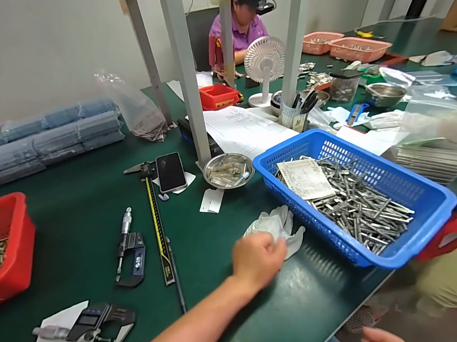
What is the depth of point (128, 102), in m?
0.635
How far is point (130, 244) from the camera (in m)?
0.433
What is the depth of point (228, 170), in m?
0.517
